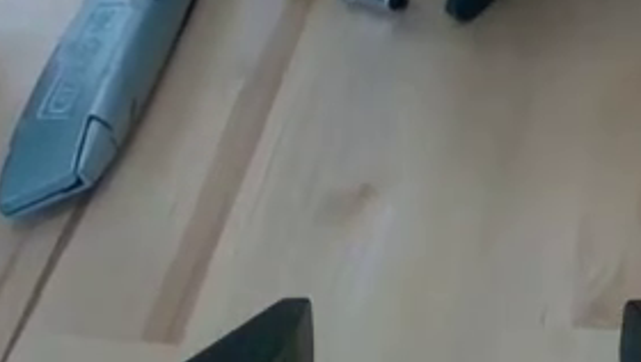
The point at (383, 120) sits 7.9 inches from the camera.
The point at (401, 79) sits 8.2 inches from the camera.
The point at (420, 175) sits 7.3 inches from the camera.
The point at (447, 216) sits 6.9 inches from the camera.
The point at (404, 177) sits 7.3 inches from the camera.
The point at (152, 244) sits 7.7 inches from the camera.
